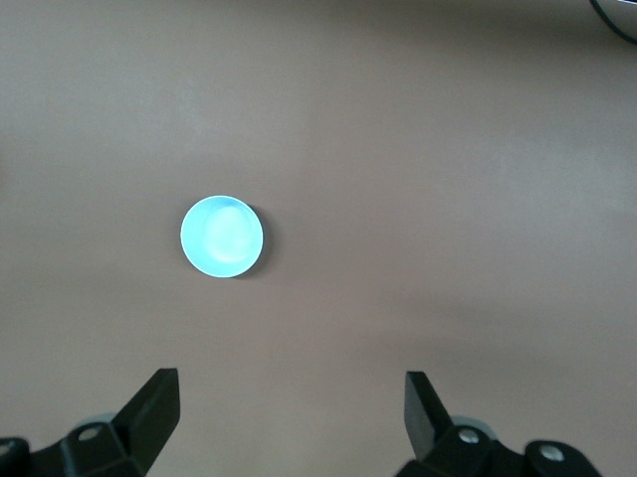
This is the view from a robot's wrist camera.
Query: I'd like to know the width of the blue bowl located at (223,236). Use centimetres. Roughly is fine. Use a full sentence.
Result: For the blue bowl located at (223,236), the width is 12 cm.
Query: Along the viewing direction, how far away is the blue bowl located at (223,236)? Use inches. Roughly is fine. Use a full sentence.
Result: Looking through the camera, the blue bowl located at (223,236) is about 23 in away.
